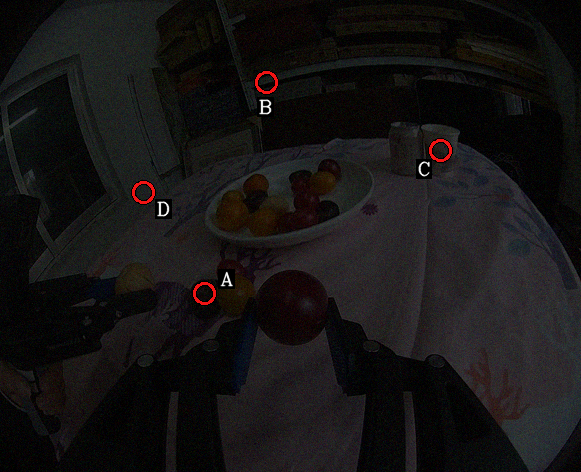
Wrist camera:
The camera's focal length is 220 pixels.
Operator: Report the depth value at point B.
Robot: Point B sits about 99.0 cm away.
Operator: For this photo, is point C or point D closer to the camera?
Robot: Point C is in front.
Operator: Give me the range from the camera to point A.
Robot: Approximately 21.0 cm.
